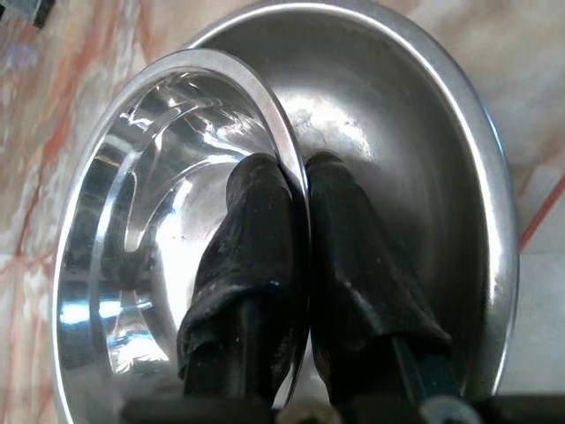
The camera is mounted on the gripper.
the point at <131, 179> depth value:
6.5 inches
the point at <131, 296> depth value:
6.5 inches
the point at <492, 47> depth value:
4.6 inches
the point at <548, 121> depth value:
4.0 inches
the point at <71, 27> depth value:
16.0 inches
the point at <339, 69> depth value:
5.1 inches
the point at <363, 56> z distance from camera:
4.6 inches
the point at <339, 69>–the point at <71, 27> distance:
16.2 inches
